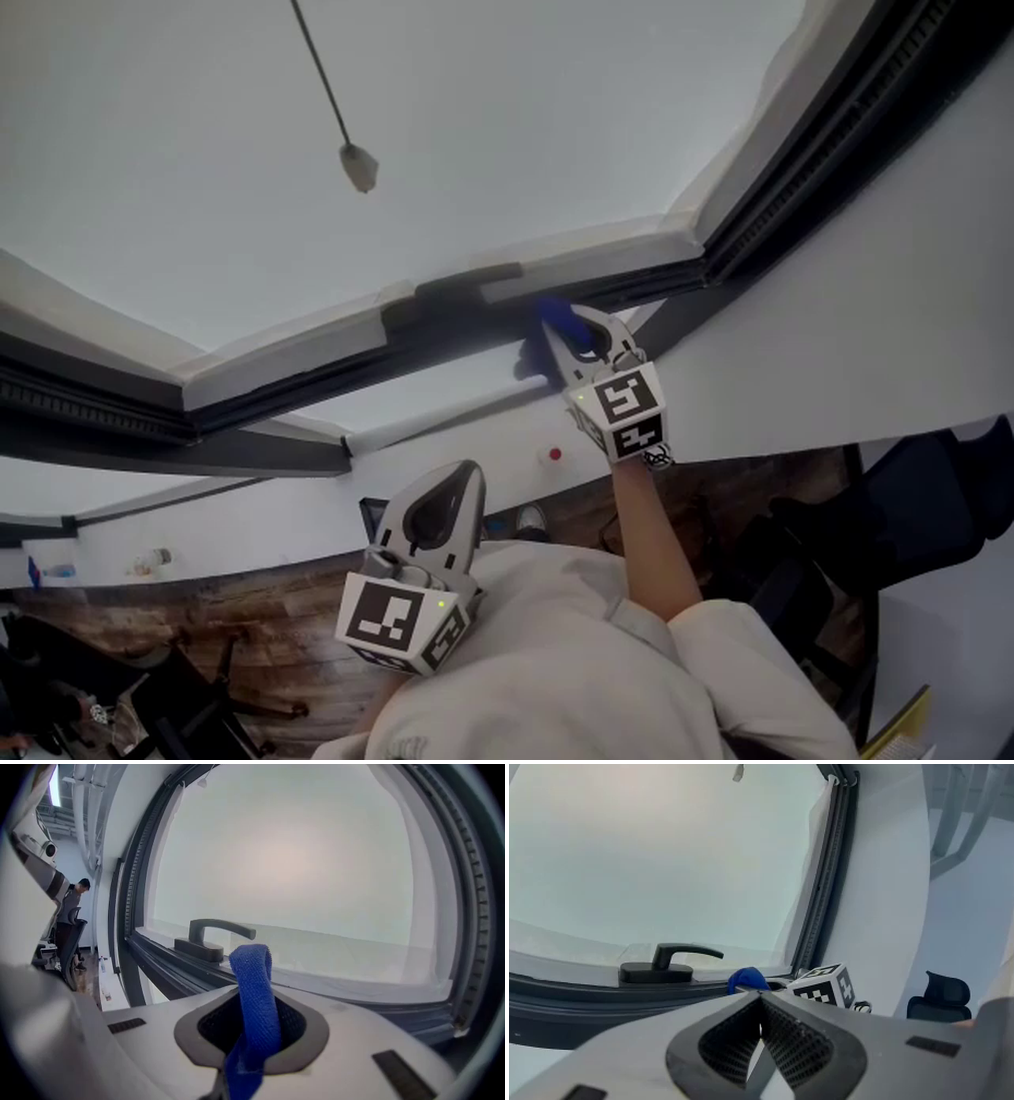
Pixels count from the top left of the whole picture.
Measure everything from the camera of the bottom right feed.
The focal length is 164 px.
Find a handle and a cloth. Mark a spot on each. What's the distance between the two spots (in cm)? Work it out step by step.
Handle: at (665, 960), depth ≈ 23.1 cm
Cloth: at (745, 980), depth ≈ 28.5 cm
Difference in the image plane ≈ 13.0 cm
Depth difference = 28.5 - 23.1 = 5.4 cm
Total distance = sqrt(difference in the image plane^2 + depth difference^2) = sqrt(13.0^2 + 5.4^2) = 14.1 cm
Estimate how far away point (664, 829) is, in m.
0.220
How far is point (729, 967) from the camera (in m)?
0.368
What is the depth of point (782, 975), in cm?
45.2
